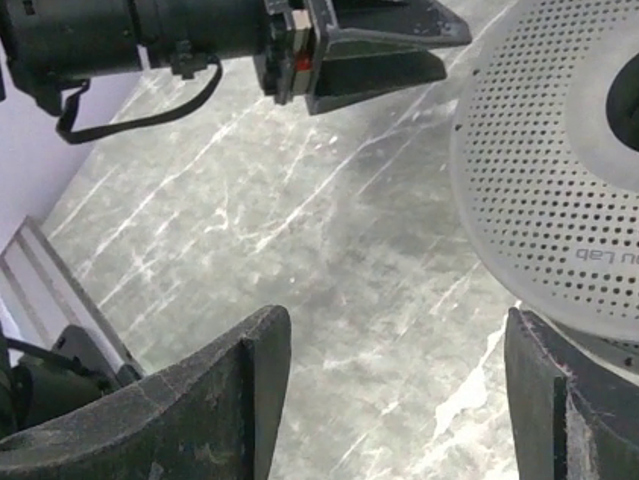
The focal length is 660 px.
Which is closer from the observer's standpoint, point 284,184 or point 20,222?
point 284,184

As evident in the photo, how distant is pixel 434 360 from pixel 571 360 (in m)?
0.239

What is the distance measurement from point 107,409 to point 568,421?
0.202ft

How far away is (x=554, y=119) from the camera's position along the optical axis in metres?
0.264

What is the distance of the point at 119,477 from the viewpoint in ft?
0.229

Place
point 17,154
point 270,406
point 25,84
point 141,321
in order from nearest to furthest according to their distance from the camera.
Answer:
1. point 270,406
2. point 25,84
3. point 141,321
4. point 17,154

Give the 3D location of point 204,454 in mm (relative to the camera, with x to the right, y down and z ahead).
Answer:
(-15, 30, 94)

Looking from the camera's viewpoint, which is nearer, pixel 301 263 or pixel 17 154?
pixel 301 263

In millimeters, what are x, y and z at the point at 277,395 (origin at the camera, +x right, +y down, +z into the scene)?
(-8, 32, 138)

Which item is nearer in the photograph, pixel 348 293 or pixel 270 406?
pixel 270 406

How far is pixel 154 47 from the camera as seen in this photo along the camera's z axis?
310 millimetres

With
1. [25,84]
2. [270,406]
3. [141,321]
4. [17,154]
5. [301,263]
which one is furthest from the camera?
[17,154]

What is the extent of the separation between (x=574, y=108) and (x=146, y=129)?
1.510 feet

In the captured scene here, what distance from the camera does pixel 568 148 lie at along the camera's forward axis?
255mm

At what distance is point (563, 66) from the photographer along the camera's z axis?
27.2 cm

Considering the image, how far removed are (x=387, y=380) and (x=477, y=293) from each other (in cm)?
6.7

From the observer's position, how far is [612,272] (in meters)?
0.223

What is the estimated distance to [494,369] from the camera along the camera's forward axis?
312 millimetres

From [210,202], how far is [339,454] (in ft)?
0.792

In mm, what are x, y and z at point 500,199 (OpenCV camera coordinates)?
(75, -17, 266)

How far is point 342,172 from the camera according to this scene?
17.30 inches

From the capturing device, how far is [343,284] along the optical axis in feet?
1.309

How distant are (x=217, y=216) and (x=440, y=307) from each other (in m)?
0.223
